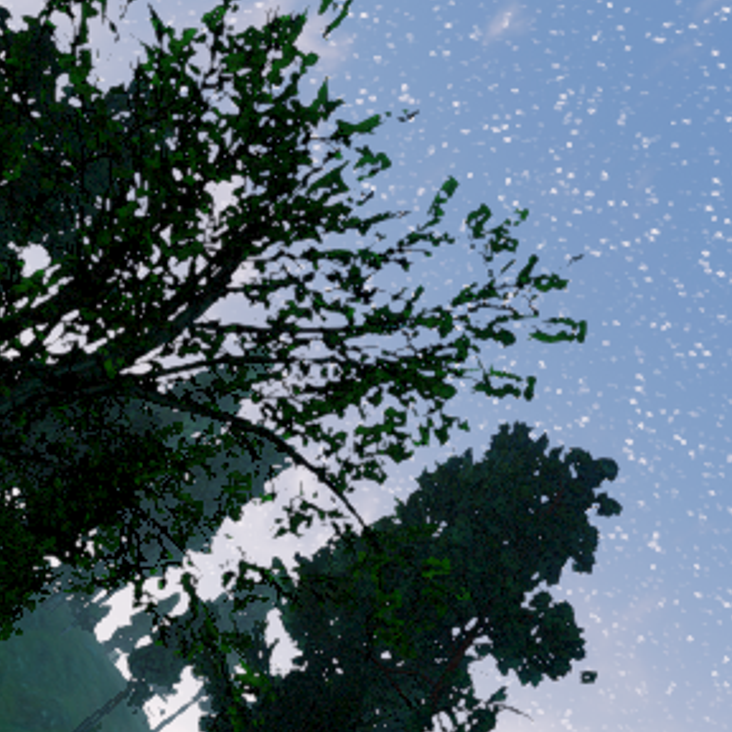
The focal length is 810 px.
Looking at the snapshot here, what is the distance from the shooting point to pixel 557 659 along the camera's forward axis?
66.5m

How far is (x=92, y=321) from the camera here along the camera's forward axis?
33.4ft

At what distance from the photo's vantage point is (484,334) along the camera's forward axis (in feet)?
44.6

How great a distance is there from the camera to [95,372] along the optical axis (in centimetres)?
1300

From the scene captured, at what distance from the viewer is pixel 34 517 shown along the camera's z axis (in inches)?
1752

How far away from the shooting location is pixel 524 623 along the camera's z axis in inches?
2679

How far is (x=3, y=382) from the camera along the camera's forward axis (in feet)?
39.3

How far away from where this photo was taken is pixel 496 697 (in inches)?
2476
